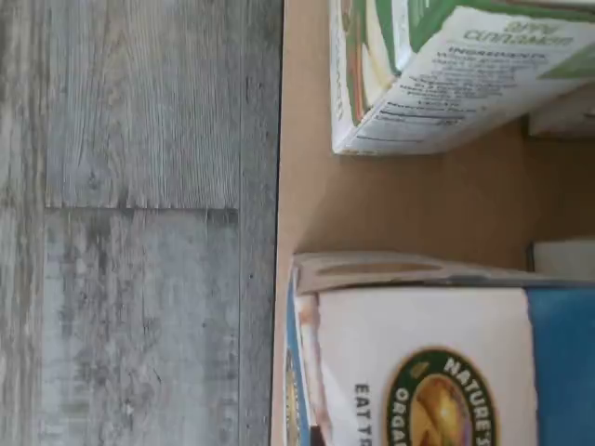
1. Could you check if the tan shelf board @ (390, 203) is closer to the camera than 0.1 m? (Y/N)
N
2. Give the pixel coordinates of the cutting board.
I don't see a cutting board.
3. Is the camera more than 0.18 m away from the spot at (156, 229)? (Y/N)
Y
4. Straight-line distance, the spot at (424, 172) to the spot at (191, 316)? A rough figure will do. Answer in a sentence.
The vector from the spot at (424, 172) to the spot at (191, 316) has a length of 0.19 m.
